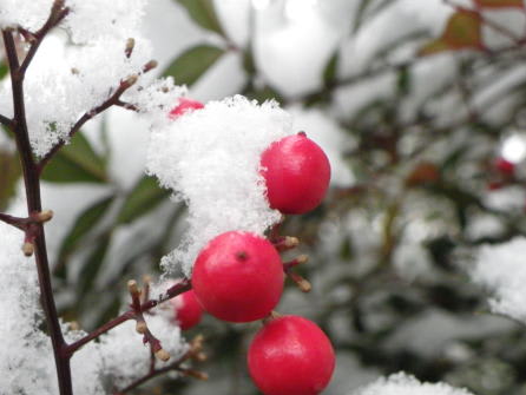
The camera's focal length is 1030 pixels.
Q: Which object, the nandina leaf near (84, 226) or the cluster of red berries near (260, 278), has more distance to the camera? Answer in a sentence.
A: Between the nandina leaf near (84, 226) and the cluster of red berries near (260, 278), the object deeper in the scene is the nandina leaf.
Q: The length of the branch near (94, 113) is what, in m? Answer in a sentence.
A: Taking its longest dimension, the branch near (94, 113) measures about 0.015 metres.
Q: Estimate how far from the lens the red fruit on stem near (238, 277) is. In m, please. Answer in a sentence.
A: Along the camera's viewing axis, the red fruit on stem near (238, 277) is 0.089 metres out.
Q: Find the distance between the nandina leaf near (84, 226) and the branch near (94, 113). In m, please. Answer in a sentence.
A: In the real scene, the nandina leaf near (84, 226) and the branch near (94, 113) are separated by 0.057 metres, point to point.
